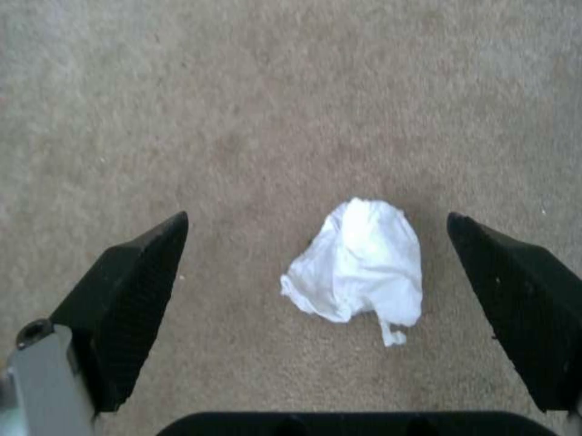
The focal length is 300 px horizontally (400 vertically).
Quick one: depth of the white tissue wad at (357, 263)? Approximately 21.1 cm
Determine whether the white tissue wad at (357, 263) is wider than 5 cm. Yes
